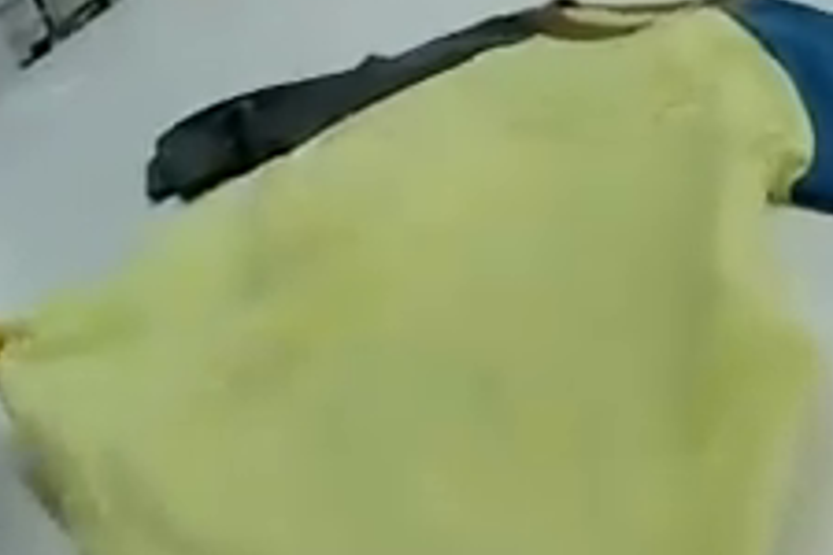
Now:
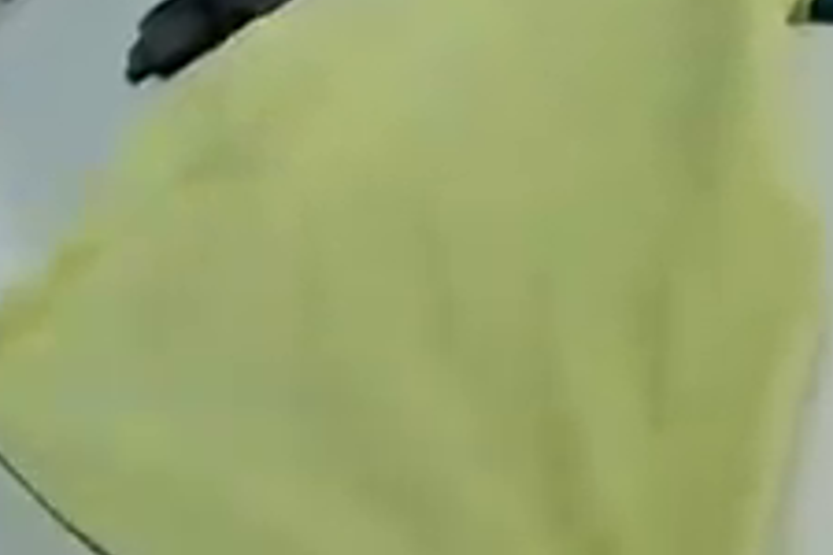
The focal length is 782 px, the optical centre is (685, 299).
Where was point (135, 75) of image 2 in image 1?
[156, 194]
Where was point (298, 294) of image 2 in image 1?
[318, 441]
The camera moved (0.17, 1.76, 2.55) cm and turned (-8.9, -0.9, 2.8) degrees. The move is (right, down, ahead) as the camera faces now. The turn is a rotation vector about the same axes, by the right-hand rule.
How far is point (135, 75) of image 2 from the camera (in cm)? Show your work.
Same point in image 1: (156, 194)
Lens distortion: too large to triangulate
Estimated depth ≈ 39.8 cm
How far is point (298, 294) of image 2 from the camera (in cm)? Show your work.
Same point in image 1: (318, 441)
Lens distortion: too large to triangulate
Estimated depth ≈ 21.9 cm
